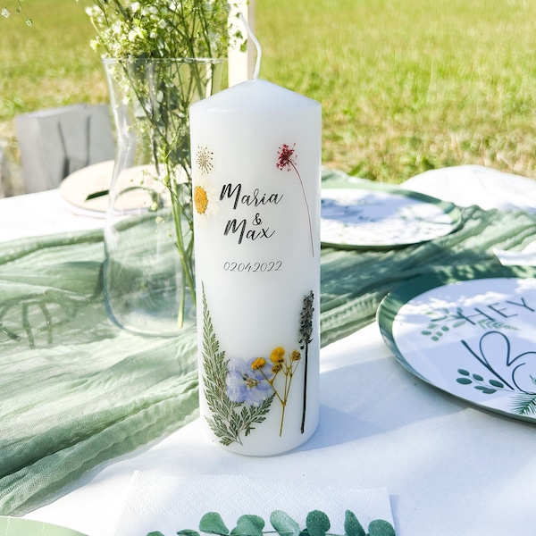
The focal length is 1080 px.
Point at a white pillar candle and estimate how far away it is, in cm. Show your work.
Pixel: (257, 264)
Edges: (255, 79), (260, 455)
Size in the image = √((260 - 255)² + (455 - 79)²) = 376 px
Real size ≈ 20.6 cm
Depth = focal length × real size / size in the image = 1080 × 20.6 / 376 = 59.2 cm
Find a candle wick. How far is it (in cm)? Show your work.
Pixel: (255, 46)
Edges: (241, 13), (257, 79)
Size in the image = √((257 - 241)² + (79 - 13)²) = 68 px
Real size ≈ 3.7 cm
Depth = focal length × real size / size in the image = 1080 × 3.7 / 68 = 58.8 cm
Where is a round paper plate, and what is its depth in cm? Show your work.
Pixel: (381, 216)
Edges: (321, 214), (458, 218)
Size in the image = √((458 - 321)² + (218 - 214)²) = 137 px
Real size ≈ 13.0 cm
Depth = focal length × real size / size in the image = 1080 × 13.0 / 137 = 102.5 cm
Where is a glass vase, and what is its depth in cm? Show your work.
Pixel: (152, 192)
Edges: (146, 334), (160, 61)
Size in the image = √((160 - 146)² + (334 - 61)²) = 273 px
Real size ≈ 18.7 cm
Depth = focal length × real size / size in the image = 1080 × 18.7 / 273 = 74.0 cm
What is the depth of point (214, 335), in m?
0.608
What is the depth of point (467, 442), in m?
0.630
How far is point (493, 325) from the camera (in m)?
0.744
